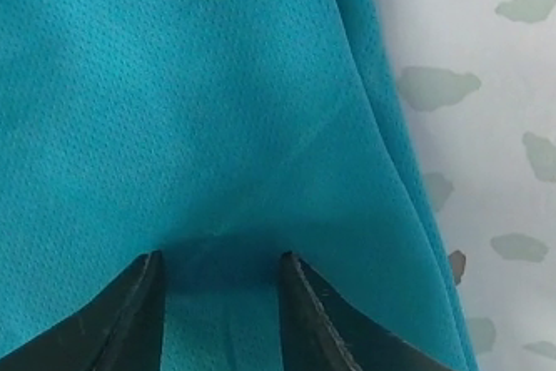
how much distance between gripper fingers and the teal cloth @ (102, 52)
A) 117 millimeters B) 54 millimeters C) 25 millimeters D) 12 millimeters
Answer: B
